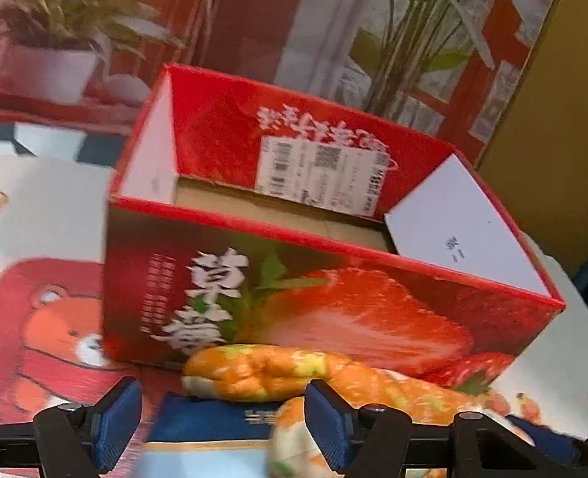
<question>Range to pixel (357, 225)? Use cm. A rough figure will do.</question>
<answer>49 cm</answer>
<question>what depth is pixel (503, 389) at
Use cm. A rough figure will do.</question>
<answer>37 cm</answer>
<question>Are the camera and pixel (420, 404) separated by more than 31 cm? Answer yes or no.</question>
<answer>no</answer>
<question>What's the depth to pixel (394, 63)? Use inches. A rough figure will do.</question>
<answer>24 in</answer>
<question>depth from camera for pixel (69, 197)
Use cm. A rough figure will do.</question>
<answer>38 cm</answer>
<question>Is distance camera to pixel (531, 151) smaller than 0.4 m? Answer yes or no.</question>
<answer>no</answer>
